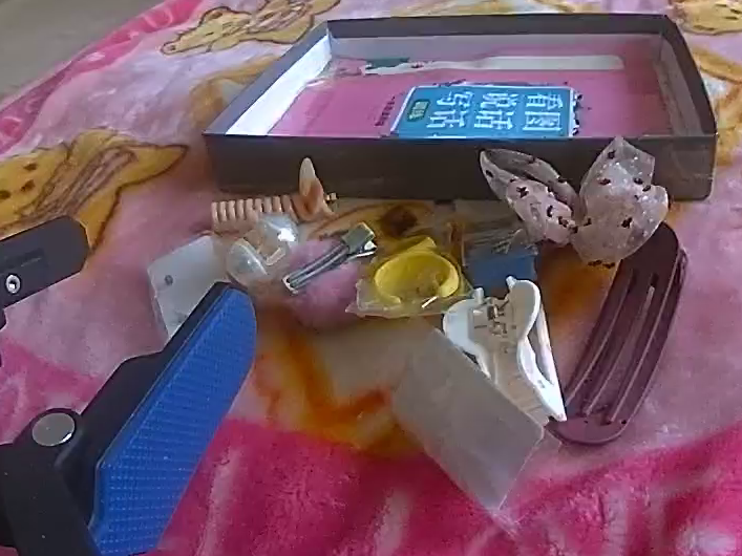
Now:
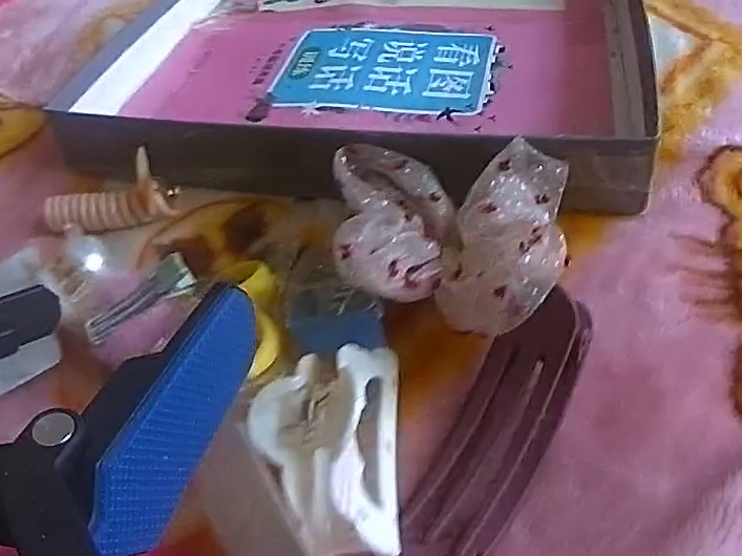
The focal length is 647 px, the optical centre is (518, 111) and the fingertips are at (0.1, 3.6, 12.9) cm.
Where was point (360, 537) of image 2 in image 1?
[542, 399]
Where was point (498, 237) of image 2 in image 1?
[617, 194]
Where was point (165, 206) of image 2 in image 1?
[326, 207]
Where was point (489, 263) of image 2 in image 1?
[614, 210]
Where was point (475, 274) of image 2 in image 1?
[604, 218]
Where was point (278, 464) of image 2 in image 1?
[473, 353]
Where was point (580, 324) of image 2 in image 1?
[679, 254]
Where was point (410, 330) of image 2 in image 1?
[549, 276]
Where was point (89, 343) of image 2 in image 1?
[287, 294]
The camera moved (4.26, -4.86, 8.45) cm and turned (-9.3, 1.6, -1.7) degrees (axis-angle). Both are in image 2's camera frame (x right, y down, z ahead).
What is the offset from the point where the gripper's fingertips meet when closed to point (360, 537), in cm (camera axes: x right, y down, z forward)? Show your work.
Match in image 1: (542, 399)
Lens distortion: too large to triangulate
Depth ≈ 14.4 cm
Right of the camera ≈ -4.3 cm
Down from the camera ≈ 11.6 cm
Offset = (right, down, depth) - fingertips = (-4.3, 11.6, 14.4) - (0.1, 3.6, 12.9) = (-4.4, 8.0, 1.5) cm
Between the fingers? no
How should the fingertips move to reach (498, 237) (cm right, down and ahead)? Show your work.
Match in image 1: (617, 194)
Lens distortion: small
Corrected for the turn = (617, 194) rotated by (9.3, -1.6, 1.7) degrees = (597, 91)
Parallax in y = 91 - 237 = -146 px
Pixels from centre = 91 - 111 = -20 px
Depth = (focal length · move down - pixels from centre · move ahead) / parallax = (647 · (-4.86) - (-20) · 8.45) / (-146) = (-3144.42 - (-169)) / (-146) = -2975.42 / (-146) = 20.4 cm
Right of the camera = (x - centre x) · depth / focal length = (498 - 518) · 20.4 / 647 = -0.6 cm
Down from the camera = (y - centre y) · depth / focal length = (237 - 111) · 20.4 / 647 = 4.0 cm
Offset = (right, down, depth) - fingertips = (-0.6, 4.0, 20.4) - (0.1, 3.6, 12.9) = (-0.7, 0.4, 7.5) cm
Between the fingers? no
